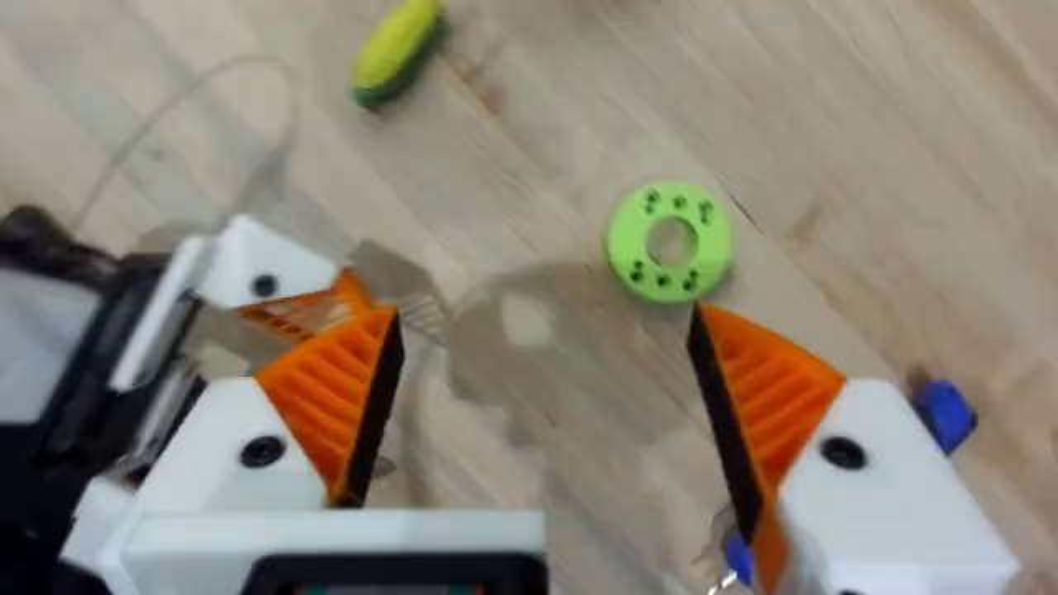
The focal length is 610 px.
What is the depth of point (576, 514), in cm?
45.3
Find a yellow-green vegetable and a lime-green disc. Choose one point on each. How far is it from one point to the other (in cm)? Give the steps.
Yellow-green vegetable: at (399, 48), depth ≈ 41.3 cm
Lime-green disc: at (670, 283), depth ≈ 43.3 cm
Offset across the image ≈ 24.8 cm
Depth offset = 43.3 - 41.3 = 2.0 cm
Straight-line distance = sqrt(offset across the image^2 + depth offset^2) = sqrt(24.8^2 + 2.0^2) = 24.9 cm
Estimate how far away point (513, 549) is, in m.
0.099
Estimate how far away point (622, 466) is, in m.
0.452
